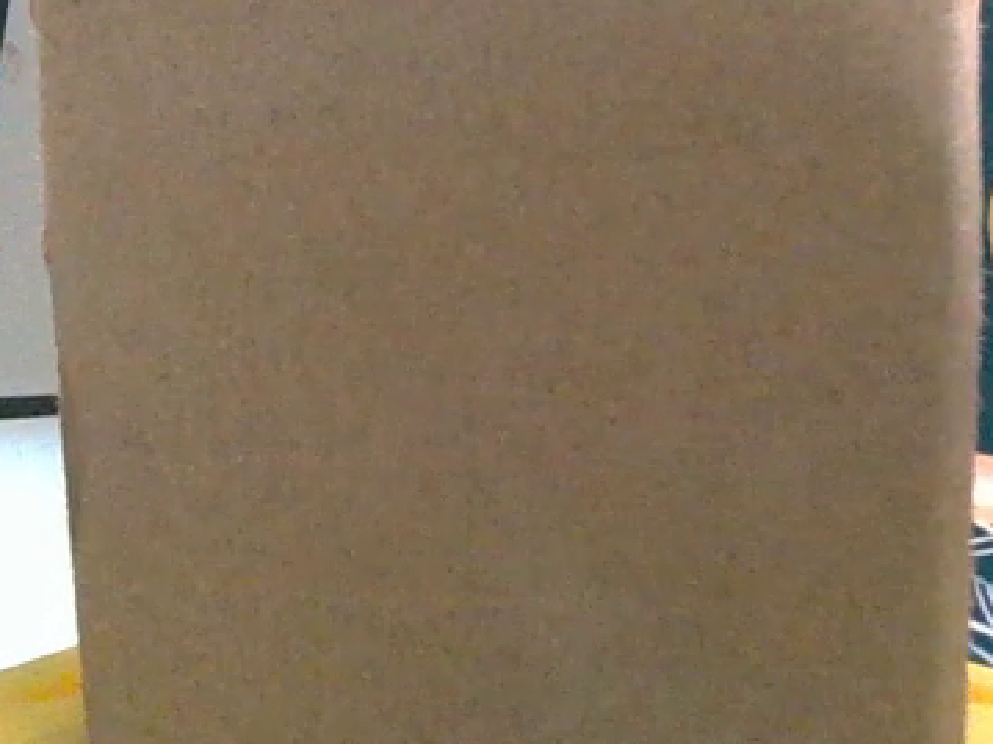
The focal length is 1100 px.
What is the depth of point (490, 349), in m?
0.064
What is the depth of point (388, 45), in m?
0.062
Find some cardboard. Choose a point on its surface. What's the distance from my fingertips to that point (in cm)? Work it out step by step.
Where the fingertips would meet: pixel (492, 678), depth ≈ 9.4 cm
Cardboard: pixel (507, 219), depth ≈ 6.3 cm
Forward = object depth - fingertip depth = 6.3 - 9.4 = -3.1 cm
Right of the fingertips ≈ 0.0 cm
Down from the fingertips ≈ -3.8 cm
Total distance = √(forward² + right² + down²) = √((-3.1)² + 0.0² + (-3.8)²) = 4.9 cm
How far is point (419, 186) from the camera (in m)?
0.063
